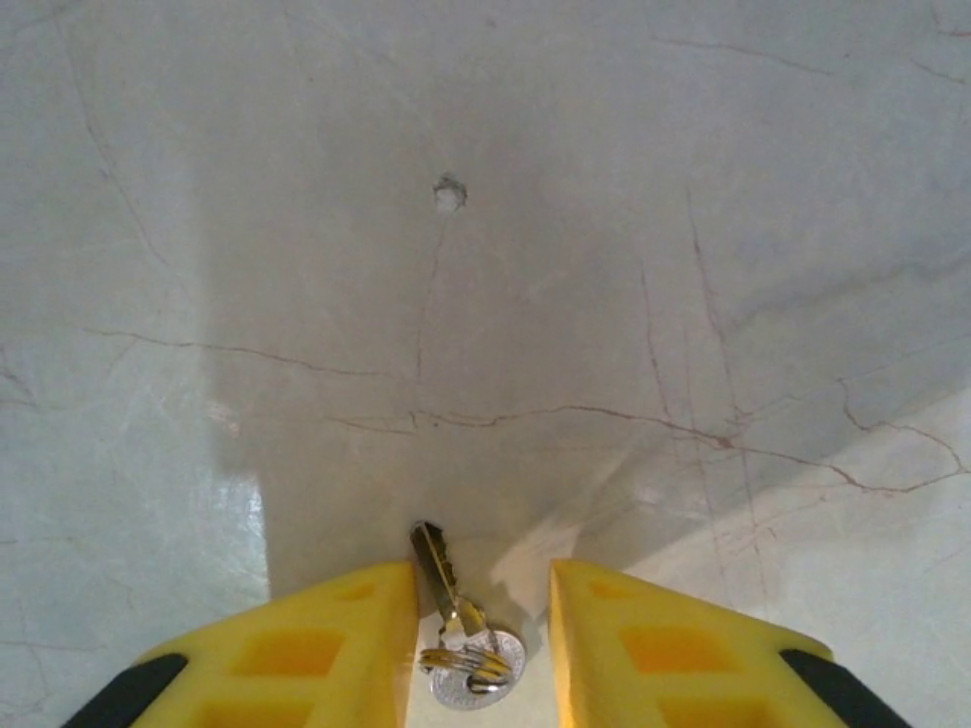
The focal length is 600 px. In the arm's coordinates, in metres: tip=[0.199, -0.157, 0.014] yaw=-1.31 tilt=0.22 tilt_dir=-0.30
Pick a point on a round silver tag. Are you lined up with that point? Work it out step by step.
Round silver tag: at (455, 690)
Spot straight below the gripper: (481, 588)
Gap right in the picture ≈ -0.004 m
Gap up in the picture ≈ -0.021 m
Picture right, in the arm's axes = (cos(yaw), sin(yaw)) = (cos(-1.31), sin(-1.31)) = (0.258, -0.966)
Picture up, in the arm's axes = (-sin(yaw), cos(yaw)) = (0.966, 0.258)
Move = gap right · picture right + gap up · picture up = -0.004 · (0.258, -0.966) + (-0.021) · (0.966, 0.258) = (-0.021, -0.002) m
New position = tip + move = (0.199, -0.157) + (-0.021, -0.002) = (0.178, -0.159) m
Distance to move = √((-0.021)² + (-0.002)²) = 0.021 m
Lined up (within 0.02 m)? 0.021 ≥ 0.02, so no
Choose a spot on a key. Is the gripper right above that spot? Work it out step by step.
Key: at (436, 569)
Spot straight below the gripper: (481, 588)
Gap right in the picture ≈ -0.007 m
Gap up in the picture ≈ 0.004 m
Picture right, in the arm's axes = (cos(yaw), sin(yaw)) = (cos(-1.31), sin(-1.31)) = (0.258, -0.966)
Picture up, in the arm's axes = (-sin(yaw), cos(yaw)) = (0.966, 0.258)
Move = gap right · picture right + gap up · picture up = -0.007 · (0.258, -0.966) + 0.004 · (0.966, 0.258) = (0.002, 0.008) m
New position = tip + move = (0.199, -0.157) + (0.002, 0.008) = (0.201, -0.149) m
Distance to move = √(0.002² + 0.008²) = 0.008 m
Lined up (within 0.02 m)? 0.008 < 0.02, so yes
